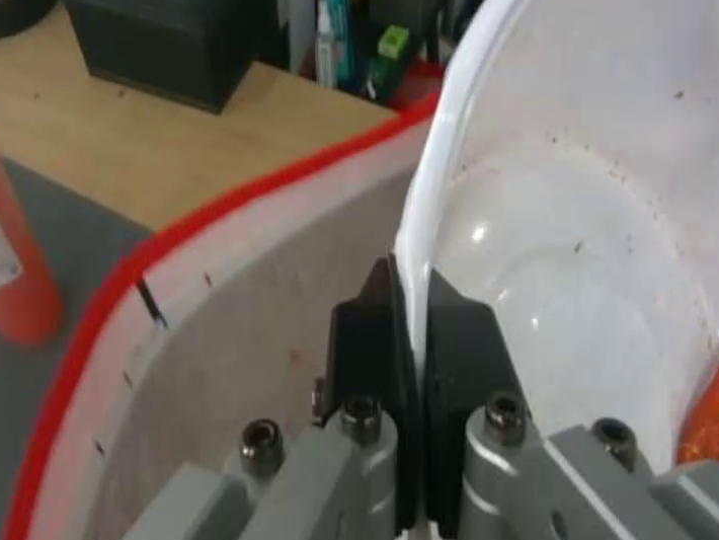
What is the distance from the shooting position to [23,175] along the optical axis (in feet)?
1.899

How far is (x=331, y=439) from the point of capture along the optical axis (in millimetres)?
81

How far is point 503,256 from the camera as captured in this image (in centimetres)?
19.2

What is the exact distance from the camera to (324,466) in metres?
0.076

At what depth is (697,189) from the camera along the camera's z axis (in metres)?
0.205

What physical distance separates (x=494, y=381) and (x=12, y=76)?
2.615 ft

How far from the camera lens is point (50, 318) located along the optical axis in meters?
0.465

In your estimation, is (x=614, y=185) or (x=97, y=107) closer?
(x=614, y=185)

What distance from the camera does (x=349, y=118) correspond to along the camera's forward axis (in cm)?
65.8

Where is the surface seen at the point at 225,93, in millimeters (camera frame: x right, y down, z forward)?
(-174, -171, 642)

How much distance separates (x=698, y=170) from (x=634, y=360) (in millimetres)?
65

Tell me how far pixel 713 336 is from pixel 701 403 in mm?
24

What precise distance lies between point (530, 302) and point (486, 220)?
30mm

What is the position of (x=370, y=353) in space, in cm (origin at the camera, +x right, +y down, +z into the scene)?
(0.2, 1.3, 10.4)

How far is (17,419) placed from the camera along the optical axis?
42.4cm

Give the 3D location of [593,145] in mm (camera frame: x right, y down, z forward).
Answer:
(96, -39, 202)

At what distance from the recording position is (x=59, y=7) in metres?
0.773

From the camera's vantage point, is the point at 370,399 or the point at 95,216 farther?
the point at 95,216

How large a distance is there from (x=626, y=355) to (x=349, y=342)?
15.0 centimetres

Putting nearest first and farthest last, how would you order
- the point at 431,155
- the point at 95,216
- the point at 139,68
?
the point at 431,155, the point at 95,216, the point at 139,68

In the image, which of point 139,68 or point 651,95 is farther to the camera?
point 139,68

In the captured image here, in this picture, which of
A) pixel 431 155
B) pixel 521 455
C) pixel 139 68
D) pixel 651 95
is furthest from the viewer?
pixel 139 68
